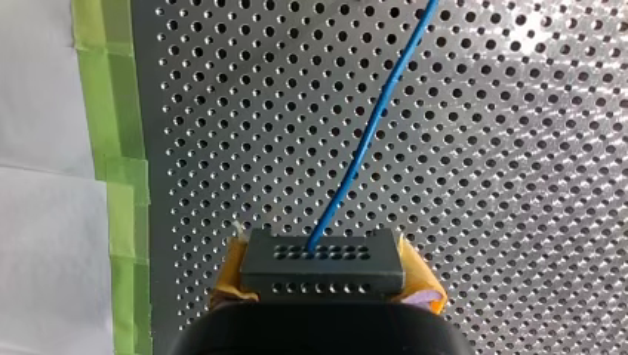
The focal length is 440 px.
How much is the distance from point 360,228 to point 462,148?
(A) 12 cm
(B) 17 cm
(A) 12 cm
What distance separates point 296,145 from the camera?
(A) 40 cm
(B) 26 cm
(A) 40 cm
Where along the depth axis is point 554,117, counting from the camera?
(A) 38 cm
(B) 82 cm
(A) 38 cm
Measure point 296,145 to point 554,117, straight line.
(A) 22 cm
(B) 44 cm
(A) 22 cm
what is distance of point 462,148 to the camera
(A) 40 cm
(B) 24 cm
(A) 40 cm
How far from point 236,203 is point 17,108?
(A) 36 cm
(B) 62 cm
(C) 21 cm
(C) 21 cm
